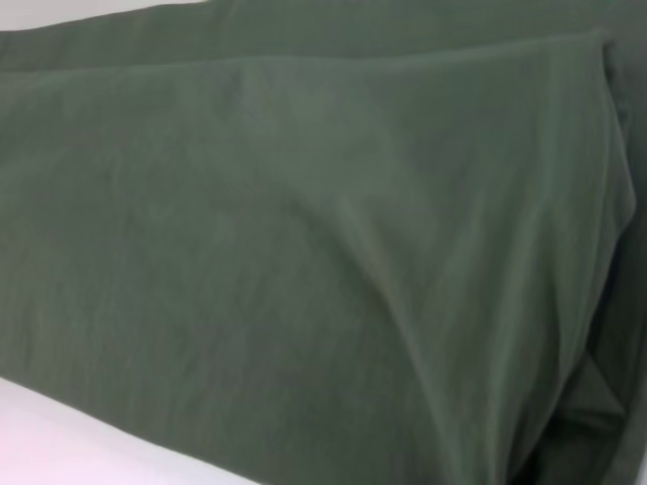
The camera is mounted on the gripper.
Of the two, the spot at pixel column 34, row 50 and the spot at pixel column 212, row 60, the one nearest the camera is the spot at pixel column 212, row 60.
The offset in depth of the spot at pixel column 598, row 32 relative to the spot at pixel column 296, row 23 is -9.1 cm.
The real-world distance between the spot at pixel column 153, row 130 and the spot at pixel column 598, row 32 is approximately 24.3 cm.
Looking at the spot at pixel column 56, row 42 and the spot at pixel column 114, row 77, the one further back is the spot at pixel column 56, row 42.
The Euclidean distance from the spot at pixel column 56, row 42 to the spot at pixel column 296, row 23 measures 22.3 cm.
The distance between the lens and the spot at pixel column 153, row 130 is 36.5 cm.
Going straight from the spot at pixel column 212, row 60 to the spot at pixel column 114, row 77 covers 7.9 cm.
